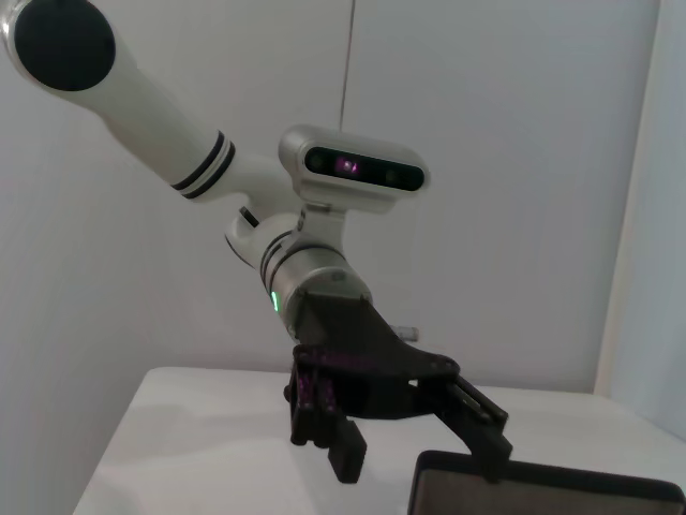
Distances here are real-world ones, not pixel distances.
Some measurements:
the spot at pixel [545, 454]–the spot at pixel [234, 84] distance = 0.460m
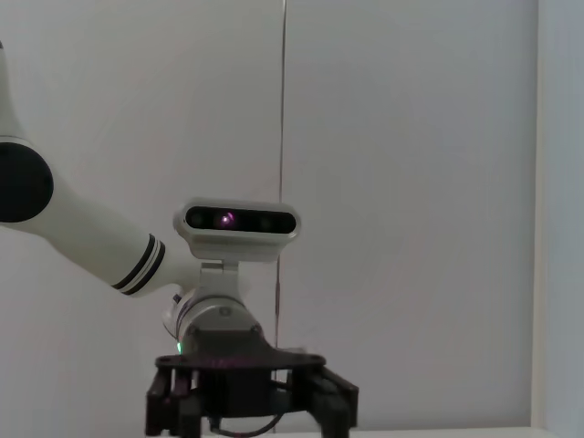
the spot at pixel [443, 93]–the spot at pixel [494, 300] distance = 0.272m
